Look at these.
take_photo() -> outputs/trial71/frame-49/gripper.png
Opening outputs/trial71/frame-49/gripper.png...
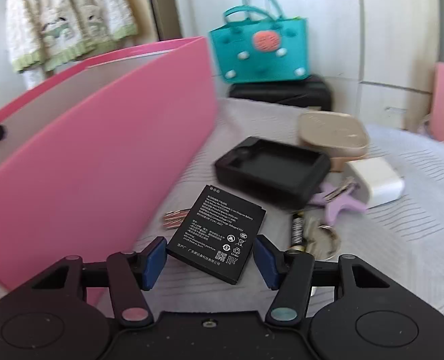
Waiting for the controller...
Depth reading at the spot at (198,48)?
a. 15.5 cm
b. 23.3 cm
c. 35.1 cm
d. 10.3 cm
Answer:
b. 23.3 cm
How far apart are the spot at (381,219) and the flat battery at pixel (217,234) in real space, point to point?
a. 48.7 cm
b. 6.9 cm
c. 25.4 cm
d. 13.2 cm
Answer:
d. 13.2 cm
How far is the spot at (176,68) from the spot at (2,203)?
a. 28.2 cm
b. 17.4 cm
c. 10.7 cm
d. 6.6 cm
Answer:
b. 17.4 cm
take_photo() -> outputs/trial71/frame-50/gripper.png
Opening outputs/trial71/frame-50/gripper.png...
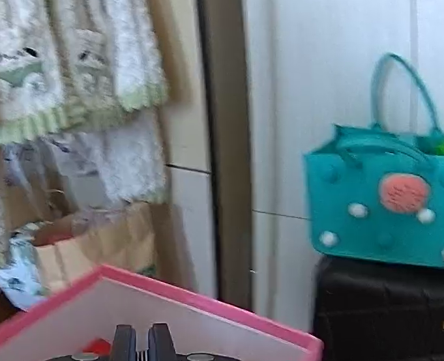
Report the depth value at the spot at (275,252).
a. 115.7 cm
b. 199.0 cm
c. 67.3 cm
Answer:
a. 115.7 cm
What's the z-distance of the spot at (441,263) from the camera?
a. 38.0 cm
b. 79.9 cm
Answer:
b. 79.9 cm
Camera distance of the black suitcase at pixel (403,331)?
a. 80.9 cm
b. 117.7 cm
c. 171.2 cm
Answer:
a. 80.9 cm
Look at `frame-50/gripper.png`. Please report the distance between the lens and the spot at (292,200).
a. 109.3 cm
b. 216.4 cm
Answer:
a. 109.3 cm
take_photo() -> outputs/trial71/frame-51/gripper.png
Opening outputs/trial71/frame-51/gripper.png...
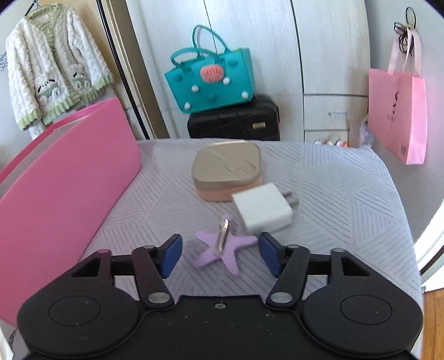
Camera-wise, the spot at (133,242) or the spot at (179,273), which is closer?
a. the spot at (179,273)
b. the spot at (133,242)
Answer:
a. the spot at (179,273)
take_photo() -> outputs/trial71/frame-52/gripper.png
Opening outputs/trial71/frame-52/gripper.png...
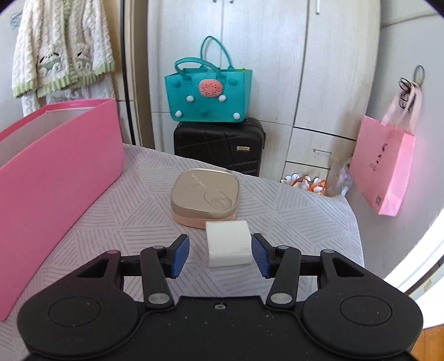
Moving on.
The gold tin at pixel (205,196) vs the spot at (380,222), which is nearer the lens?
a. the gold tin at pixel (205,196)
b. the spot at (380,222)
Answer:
a. the gold tin at pixel (205,196)
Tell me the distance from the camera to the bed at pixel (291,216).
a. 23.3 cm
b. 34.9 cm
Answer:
a. 23.3 cm
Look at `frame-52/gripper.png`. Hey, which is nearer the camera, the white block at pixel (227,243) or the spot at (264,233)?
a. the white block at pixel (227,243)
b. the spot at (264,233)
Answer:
a. the white block at pixel (227,243)
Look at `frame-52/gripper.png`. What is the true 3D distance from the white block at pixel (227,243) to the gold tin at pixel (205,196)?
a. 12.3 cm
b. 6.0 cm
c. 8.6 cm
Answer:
b. 6.0 cm
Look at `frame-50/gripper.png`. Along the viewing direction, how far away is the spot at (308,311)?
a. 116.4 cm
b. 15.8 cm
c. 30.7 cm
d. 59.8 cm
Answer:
a. 116.4 cm
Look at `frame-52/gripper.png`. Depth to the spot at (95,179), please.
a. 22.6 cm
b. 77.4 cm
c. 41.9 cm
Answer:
a. 22.6 cm
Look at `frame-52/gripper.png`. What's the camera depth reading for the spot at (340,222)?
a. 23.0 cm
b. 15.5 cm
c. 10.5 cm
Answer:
a. 23.0 cm
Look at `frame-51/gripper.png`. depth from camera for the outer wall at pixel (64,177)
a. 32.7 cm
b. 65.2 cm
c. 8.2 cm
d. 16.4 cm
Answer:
d. 16.4 cm
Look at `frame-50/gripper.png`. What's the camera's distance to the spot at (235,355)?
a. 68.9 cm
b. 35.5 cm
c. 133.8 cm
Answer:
b. 35.5 cm
